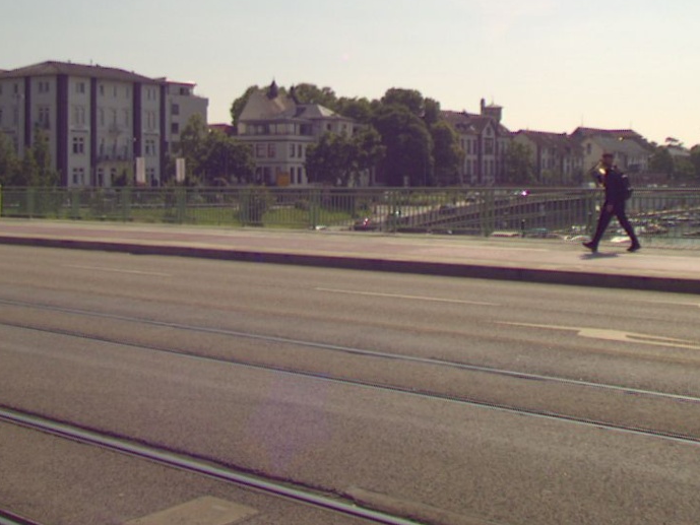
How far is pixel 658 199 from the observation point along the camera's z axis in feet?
65.8

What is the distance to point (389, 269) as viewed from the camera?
17564mm

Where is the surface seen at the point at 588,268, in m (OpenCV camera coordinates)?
(3.72, 0.07, 16.28)

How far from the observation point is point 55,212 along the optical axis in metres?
32.3

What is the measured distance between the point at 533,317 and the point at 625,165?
26.7ft

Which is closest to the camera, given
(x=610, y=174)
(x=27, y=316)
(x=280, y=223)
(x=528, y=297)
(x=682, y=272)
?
(x=27, y=316)

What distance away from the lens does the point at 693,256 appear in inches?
719

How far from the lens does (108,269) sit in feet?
60.3

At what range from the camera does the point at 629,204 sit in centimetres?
1837

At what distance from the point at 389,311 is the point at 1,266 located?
31.6 ft

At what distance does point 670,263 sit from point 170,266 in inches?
351

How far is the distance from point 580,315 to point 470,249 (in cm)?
822

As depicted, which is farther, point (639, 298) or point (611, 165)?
point (611, 165)

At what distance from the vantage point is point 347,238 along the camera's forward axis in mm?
24089

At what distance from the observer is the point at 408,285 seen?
1567 centimetres

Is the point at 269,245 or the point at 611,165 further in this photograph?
the point at 269,245

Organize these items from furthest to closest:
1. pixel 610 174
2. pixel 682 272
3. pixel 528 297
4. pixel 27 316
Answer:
pixel 610 174, pixel 682 272, pixel 528 297, pixel 27 316

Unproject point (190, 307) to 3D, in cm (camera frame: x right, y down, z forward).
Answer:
(-193, 52, 1226)

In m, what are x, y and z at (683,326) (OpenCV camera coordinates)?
(3.36, 0.61, 10.65)

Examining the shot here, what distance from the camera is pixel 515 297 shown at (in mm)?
13981

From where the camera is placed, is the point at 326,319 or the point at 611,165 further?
the point at 611,165

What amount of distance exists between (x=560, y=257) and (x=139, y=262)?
8.25 meters

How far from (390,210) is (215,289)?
1000 centimetres
